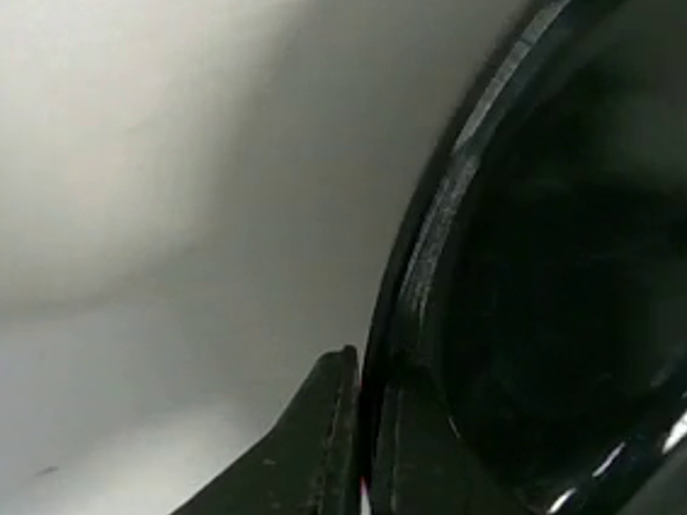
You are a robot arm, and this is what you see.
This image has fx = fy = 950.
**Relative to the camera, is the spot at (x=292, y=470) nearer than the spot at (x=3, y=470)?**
Yes.

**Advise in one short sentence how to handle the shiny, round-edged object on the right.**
Grip it firmly by its rim and keep it level, since its glossy surface may be slippery.

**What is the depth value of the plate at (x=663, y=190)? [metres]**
The plate at (x=663, y=190) sits about 0.185 m away.

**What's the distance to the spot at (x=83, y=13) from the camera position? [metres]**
It's roughly 0.131 m from the lens.

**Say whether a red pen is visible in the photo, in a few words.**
No, there's no red pen.

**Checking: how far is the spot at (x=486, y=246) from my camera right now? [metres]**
Depth: 0.169 m.

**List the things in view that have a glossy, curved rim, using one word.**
Dish

